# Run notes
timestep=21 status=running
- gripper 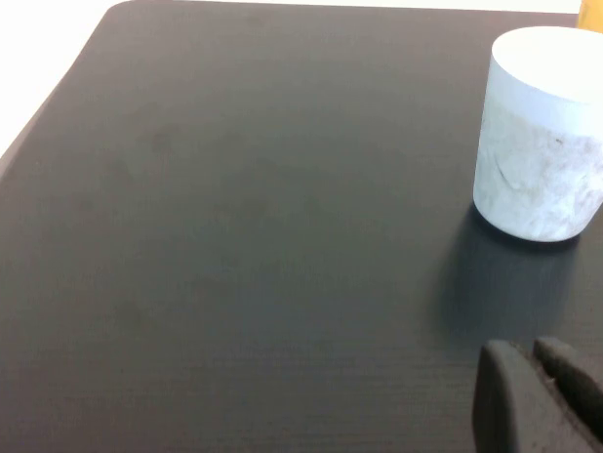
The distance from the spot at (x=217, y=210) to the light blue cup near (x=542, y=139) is 166 millimetres.
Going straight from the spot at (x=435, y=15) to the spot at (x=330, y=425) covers 481 millimetres.
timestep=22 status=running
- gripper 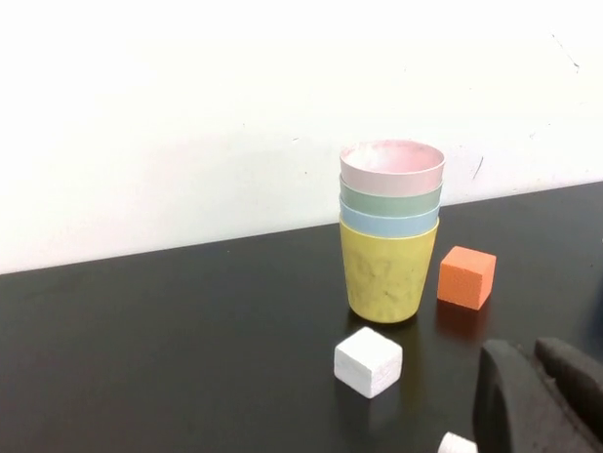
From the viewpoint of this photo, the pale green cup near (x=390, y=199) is 443 millimetres away.
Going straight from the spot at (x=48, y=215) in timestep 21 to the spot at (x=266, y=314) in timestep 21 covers 135 millimetres.
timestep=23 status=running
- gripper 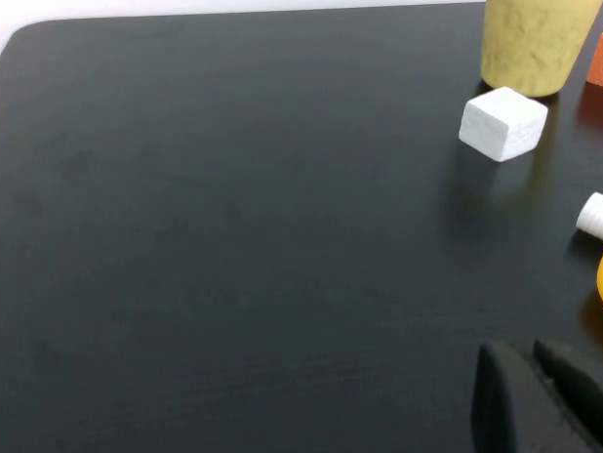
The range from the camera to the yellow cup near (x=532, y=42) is 414 millimetres.
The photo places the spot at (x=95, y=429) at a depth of 220 millimetres.
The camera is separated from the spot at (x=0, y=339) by 253 millimetres.
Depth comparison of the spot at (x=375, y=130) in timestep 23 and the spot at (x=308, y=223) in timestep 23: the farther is the spot at (x=375, y=130) in timestep 23.
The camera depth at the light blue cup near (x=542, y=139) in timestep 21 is 271 millimetres.
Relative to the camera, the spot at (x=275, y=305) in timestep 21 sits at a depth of 269 millimetres.
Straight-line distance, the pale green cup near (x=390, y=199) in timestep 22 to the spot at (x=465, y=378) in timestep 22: 146 millimetres.
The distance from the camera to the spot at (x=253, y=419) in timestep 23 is 225 millimetres.
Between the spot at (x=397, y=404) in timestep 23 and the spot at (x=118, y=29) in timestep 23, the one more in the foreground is the spot at (x=397, y=404) in timestep 23.
